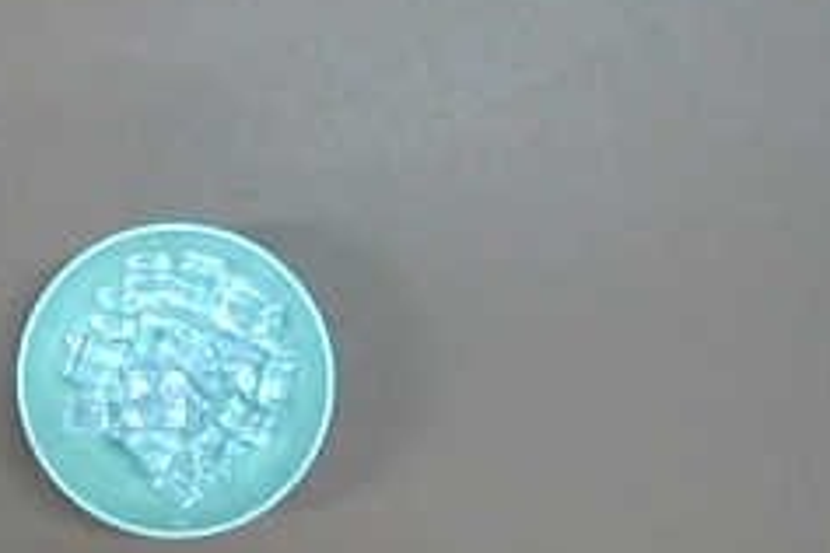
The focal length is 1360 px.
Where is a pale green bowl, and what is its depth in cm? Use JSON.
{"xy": [92, 467], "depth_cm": 59.9}
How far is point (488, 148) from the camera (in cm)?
61.9
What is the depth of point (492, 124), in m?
0.618
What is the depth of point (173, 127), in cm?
61.6
